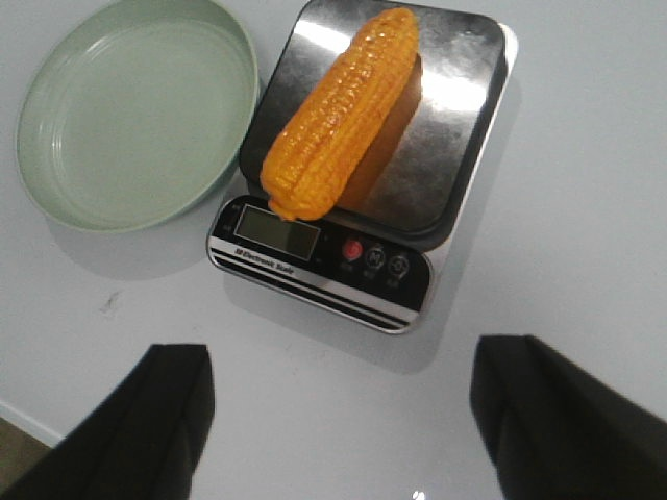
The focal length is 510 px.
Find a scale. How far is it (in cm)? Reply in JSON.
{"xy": [367, 263], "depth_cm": 29.9}
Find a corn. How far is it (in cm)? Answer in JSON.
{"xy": [311, 160], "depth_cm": 26.9}
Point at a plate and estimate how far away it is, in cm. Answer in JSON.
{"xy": [138, 111], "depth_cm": 40.0}
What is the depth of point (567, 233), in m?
0.300
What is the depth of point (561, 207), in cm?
30.5
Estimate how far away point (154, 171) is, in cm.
37.9
